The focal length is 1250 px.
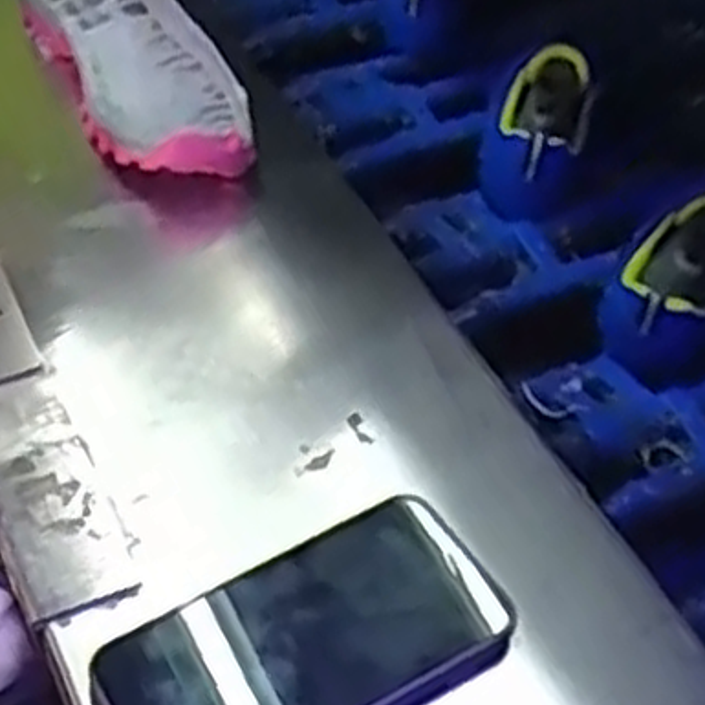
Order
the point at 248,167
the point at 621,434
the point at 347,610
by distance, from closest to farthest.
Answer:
the point at 347,610 < the point at 621,434 < the point at 248,167

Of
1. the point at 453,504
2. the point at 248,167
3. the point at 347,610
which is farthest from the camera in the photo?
the point at 248,167

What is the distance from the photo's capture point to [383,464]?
0.582 meters

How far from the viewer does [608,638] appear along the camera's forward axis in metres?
0.535

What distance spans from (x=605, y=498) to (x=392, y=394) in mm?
115

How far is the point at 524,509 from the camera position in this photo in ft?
1.857

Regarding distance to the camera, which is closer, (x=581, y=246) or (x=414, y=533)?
(x=414, y=533)

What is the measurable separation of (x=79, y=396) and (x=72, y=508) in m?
0.067

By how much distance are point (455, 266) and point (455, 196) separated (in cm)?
6.0

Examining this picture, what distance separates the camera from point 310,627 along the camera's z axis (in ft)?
1.664

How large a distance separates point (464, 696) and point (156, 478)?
16.6 cm

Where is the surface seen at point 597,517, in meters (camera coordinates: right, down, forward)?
(0.107, 0.073, 0.564)

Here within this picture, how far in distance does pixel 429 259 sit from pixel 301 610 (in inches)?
10.96

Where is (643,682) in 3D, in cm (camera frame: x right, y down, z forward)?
(11.9, 13.6, 52.6)

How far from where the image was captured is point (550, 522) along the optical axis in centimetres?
56.3

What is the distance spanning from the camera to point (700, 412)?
66.6cm

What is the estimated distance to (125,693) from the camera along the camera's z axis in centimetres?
48.2

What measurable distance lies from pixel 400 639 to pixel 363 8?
56.6 centimetres

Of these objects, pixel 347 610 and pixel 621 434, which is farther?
pixel 621 434

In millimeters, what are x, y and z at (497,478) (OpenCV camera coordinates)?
(65, 58, 575)

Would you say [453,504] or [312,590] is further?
[453,504]

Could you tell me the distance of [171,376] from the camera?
23.91 inches

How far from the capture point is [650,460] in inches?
25.40
